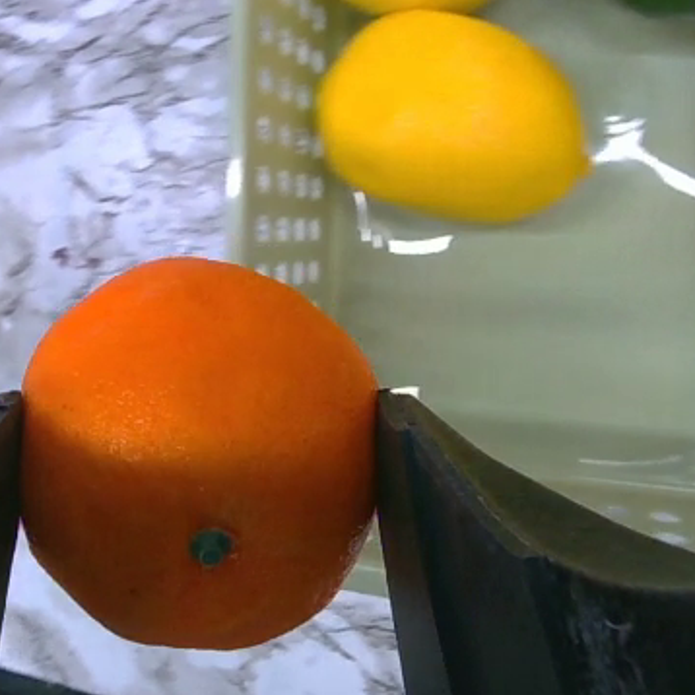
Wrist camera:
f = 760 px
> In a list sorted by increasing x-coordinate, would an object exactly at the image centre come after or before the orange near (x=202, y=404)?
After
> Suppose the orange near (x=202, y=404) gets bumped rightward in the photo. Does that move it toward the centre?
Yes
